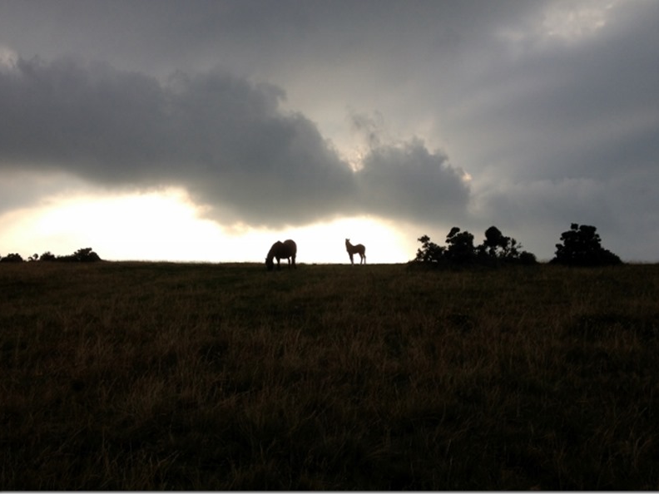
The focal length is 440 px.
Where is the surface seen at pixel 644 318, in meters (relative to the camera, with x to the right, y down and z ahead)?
(7.47, 1.69, 10.39)

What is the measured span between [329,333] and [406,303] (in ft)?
14.0

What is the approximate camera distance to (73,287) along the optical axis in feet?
68.5

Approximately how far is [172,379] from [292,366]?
188cm

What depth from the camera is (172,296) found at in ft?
53.1

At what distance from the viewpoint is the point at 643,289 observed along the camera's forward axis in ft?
48.2

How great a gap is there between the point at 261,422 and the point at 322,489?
4.08 ft

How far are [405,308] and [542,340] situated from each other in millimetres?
4512

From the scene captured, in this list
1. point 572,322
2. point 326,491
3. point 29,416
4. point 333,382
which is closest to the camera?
point 326,491

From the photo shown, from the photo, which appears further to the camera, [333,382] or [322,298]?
[322,298]

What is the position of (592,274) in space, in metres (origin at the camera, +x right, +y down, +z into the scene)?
(11.61, 1.20, 19.37)

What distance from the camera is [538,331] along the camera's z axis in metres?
9.37

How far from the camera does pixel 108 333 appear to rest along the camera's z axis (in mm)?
9898

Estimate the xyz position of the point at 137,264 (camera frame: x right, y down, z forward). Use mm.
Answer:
(-15056, 1350, 34407)

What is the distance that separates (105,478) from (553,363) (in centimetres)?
678

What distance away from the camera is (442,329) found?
985 cm

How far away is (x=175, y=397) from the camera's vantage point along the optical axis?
601cm

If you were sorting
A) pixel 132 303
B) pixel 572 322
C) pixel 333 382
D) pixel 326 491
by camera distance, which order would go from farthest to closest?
pixel 132 303 > pixel 572 322 > pixel 333 382 > pixel 326 491

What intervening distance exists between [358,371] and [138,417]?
10.7 ft

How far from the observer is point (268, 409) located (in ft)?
18.1

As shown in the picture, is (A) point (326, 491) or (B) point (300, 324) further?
(B) point (300, 324)

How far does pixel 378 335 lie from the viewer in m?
9.48

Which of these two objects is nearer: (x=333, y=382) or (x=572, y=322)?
(x=333, y=382)
